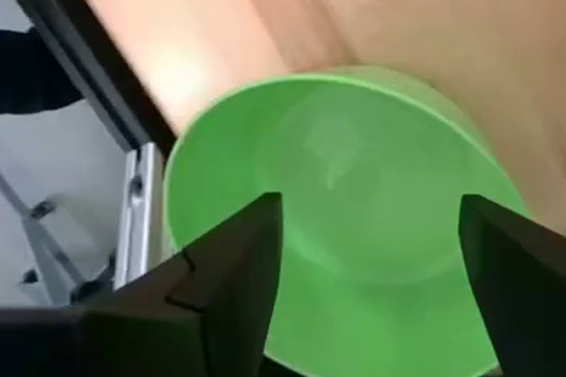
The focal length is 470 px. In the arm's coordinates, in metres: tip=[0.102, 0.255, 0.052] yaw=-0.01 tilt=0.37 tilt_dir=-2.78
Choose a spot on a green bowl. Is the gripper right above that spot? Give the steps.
Green bowl: pixel (349, 138)
Going straight down, the gripper lands at: (426, 111)
Error right in the image ≈ -0.028 m
Error up in the image ≈ -0.015 m
Image right, in the arm's axes = (cos(yaw), sin(yaw)) = (cos(-0.01), sin(-0.01)) = (1.000, -0.010)
Image up, in the arm's axes = (-sin(yaw), cos(yaw)) = (0.010, 1.000)
Move = error right × image right + error up × image up = -0.028 × (1.000, -0.010) + (-0.015) × (0.010, 1.000) = (-0.028, -0.015) m
New position = tip + move = (0.102, 0.255) + (-0.028, -0.015) = (0.074, 0.240) m
Length of the move = √((-0.028)² + (-0.015)²) = 0.032 m
Lined up (within 0.02 m)? 0.032 ≥ 0.02, so no
